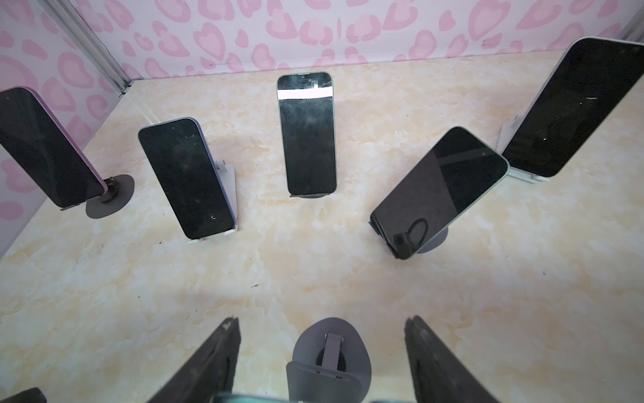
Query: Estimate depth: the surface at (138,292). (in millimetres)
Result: 310 millimetres
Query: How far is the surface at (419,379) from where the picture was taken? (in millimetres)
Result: 81 millimetres
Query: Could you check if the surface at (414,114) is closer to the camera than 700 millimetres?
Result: Yep
